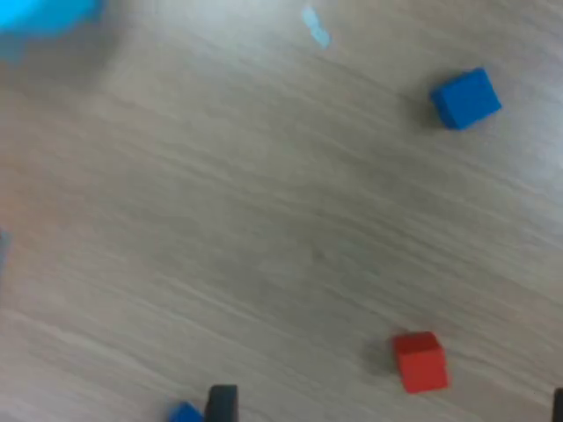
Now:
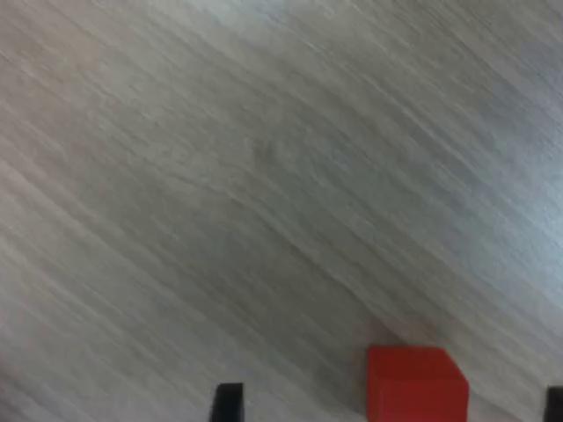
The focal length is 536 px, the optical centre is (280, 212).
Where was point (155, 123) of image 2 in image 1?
[258, 251]
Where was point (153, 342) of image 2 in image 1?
[280, 358]
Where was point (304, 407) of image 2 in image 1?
[365, 375]
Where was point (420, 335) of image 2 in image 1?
[416, 326]
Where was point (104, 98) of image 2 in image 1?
[231, 245]
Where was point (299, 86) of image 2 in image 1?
[325, 217]
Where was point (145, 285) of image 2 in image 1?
[270, 330]
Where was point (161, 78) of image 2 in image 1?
[257, 229]
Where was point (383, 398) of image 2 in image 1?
[400, 363]
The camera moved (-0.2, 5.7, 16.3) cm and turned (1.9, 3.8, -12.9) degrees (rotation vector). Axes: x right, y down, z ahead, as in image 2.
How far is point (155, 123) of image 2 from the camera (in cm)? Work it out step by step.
Same point in image 1: (258, 251)
Lens distortion: small
With the camera's turn undone = (258, 251) rotated by (-1.9, -3.8, 12.9) degrees = (212, 259)
Disparity in y = 259 - 123 = 136 px
Pixels from centre = 259 - 212 = 47 px
Depth = (focal length * move down - pixels from centre * move ahead) / disparity = (536 * 5.7 - 47 * 16.3) / 136 = (3055.2 - 766.1) / 136 = 2289.1 / 136 = 16.8 cm
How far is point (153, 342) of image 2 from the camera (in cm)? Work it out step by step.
Same point in image 1: (280, 358)
Lens distortion: small
With the camera's turn undone = (280, 358) rotated by (-1.9, -3.8, 12.9) degrees = (209, 370)
Disparity in x = 209 - 153 = 56 px
Pixels from centre = 209 - 280 = -71 px
Depth = (focal length * move right - pixels from centre * move ahead) / disparity = (536 * (-0.2) - (-71) * 16.3) / 56 = (-107.2 - (-1157.3)) / 56 = 1050.1 / 56 = 18.8 cm
